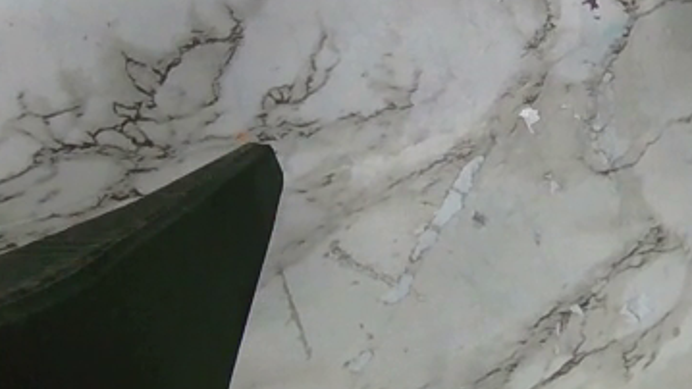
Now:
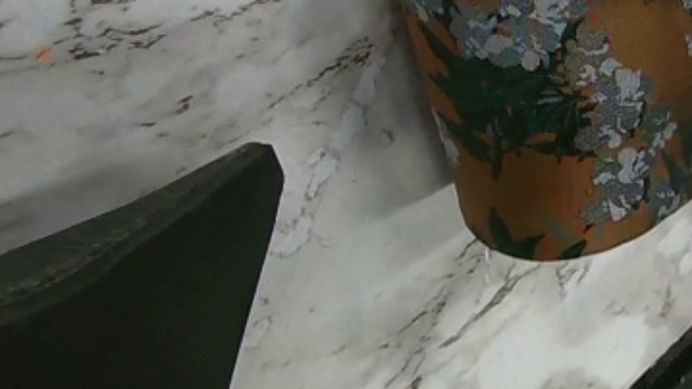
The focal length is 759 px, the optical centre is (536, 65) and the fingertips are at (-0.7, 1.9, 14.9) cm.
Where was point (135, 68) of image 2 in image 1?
[298, 150]
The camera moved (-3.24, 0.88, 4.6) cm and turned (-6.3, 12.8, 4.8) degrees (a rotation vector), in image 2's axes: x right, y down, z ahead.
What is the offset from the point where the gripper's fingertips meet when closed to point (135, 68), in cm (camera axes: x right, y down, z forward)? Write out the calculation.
Same point in image 1: (298, 150)
Lens distortion: small
Corrected for the turn = (298, 150) rotated by (6.3, -12.8, -4.8) degrees = (103, 99)
Shift in x = 103 − 135 = -32 px
Pixels from centre = 103 − 536 = -433 px
Depth = (focal length × move right − pixels from centre × move ahead) ÷ shift = (759 × (-3.24) − (-433) × 4.6) ÷ (-32) = (-2459.16 − (-1991.8)) ÷ (-32) = -467.36 ÷ (-32) = 14.6 cm
Right of the camera = (x − centre x) × depth ÷ focal length = (135 − 536) × 14.6 ÷ 759 = -7.7 cm
Down from the camera = (y − centre y) × depth ÷ focal length = (68 − 65) × 14.6 ÷ 759 = 0.1 cm
From the fingertips = (right, down, depth) − fingertips = (-7.7, 0.1, 14.6) − (-0.7, 1.9, 14.9) = (-7.0, -1.8, -0.3) cm
Between the fingers? no
